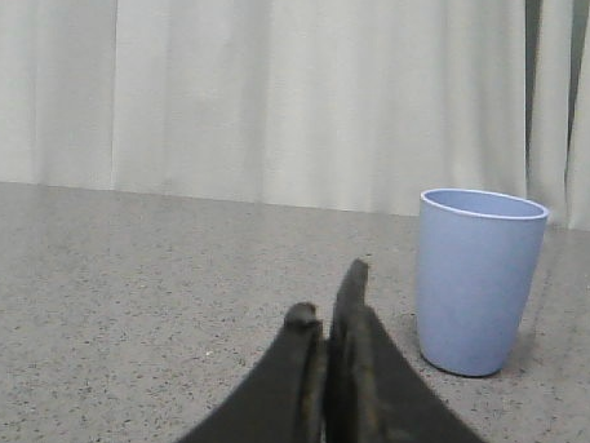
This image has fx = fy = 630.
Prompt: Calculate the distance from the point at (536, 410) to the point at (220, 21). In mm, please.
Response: 564 mm

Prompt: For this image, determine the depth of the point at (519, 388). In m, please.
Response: 0.383 m

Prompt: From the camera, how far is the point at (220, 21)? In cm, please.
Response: 74.6 cm

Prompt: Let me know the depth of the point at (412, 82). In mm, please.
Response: 762 mm

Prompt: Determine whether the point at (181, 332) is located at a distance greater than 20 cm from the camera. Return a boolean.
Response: True

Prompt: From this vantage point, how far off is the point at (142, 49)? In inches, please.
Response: 29.7 in

